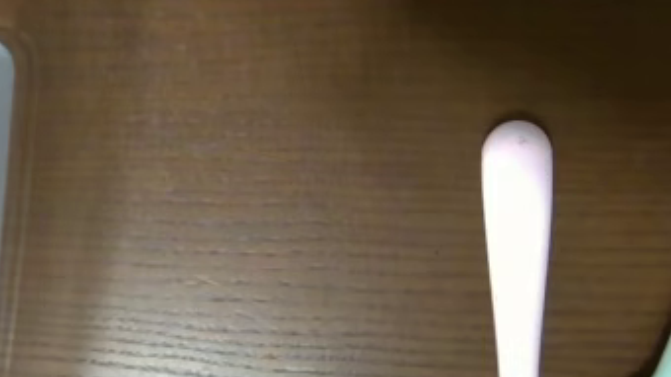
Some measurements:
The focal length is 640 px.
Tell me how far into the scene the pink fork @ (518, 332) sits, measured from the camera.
213 mm
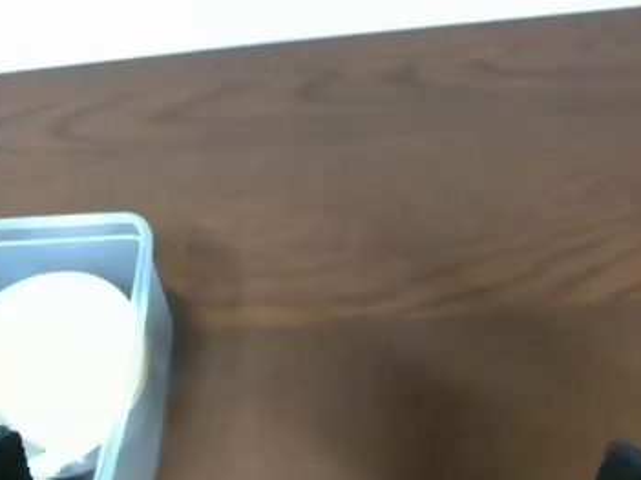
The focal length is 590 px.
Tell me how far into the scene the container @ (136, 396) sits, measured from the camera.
305 mm
